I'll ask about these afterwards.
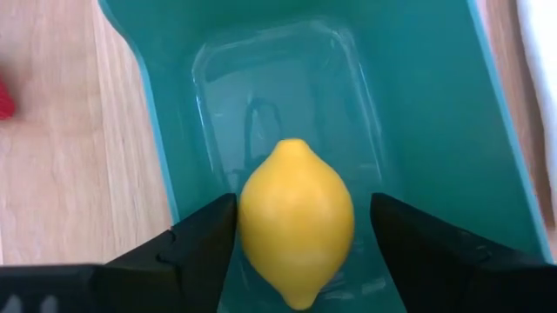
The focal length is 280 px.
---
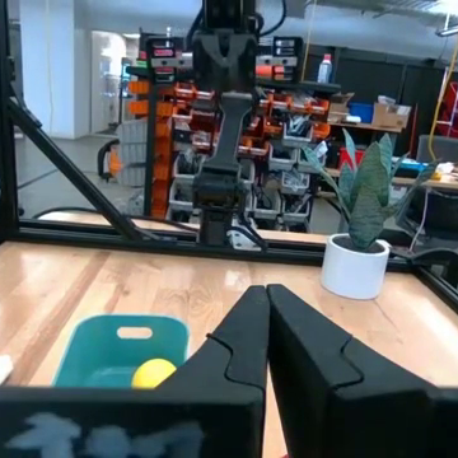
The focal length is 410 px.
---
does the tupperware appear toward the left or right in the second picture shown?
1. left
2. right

1

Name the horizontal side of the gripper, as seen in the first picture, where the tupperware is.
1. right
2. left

1

